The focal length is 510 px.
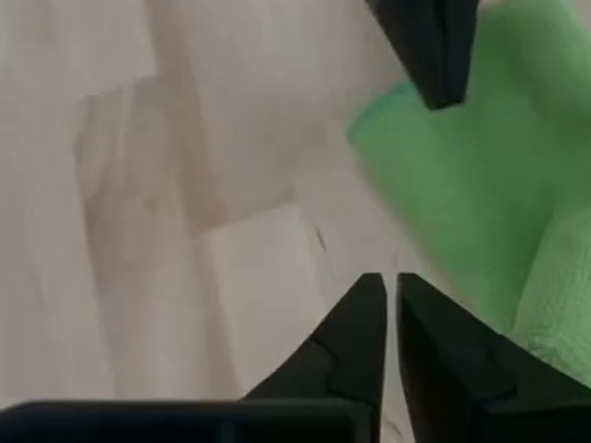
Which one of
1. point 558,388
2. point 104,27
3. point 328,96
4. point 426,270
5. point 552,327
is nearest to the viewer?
point 558,388

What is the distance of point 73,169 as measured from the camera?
239mm

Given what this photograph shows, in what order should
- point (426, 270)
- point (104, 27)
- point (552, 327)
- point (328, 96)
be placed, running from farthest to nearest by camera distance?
1. point (104, 27)
2. point (328, 96)
3. point (426, 270)
4. point (552, 327)

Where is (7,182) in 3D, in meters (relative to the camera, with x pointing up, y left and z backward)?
(0.018, 0.129, -0.245)

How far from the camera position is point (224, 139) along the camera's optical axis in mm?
226

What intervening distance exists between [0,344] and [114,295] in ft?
0.171

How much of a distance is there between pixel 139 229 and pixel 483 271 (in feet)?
0.468

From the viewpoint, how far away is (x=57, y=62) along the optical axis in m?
0.254

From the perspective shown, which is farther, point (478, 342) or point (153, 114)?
point (153, 114)

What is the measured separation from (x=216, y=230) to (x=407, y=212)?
79mm

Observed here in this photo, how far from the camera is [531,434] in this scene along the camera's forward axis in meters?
0.046

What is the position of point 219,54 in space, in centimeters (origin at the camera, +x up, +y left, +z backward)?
(7.6, 3.4, -23.6)

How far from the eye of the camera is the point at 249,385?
202 mm

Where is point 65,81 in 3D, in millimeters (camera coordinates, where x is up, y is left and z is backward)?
(66, 107, -250)

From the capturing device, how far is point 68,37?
0.256 metres

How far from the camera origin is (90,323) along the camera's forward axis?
221 millimetres

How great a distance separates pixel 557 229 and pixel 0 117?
25.0 centimetres

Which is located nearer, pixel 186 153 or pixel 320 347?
pixel 320 347

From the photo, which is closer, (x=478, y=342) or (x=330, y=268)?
(x=478, y=342)

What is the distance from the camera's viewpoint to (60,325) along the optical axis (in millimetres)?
224

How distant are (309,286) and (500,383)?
0.146 meters

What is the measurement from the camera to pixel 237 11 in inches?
9.42

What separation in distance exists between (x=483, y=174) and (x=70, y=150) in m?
0.182
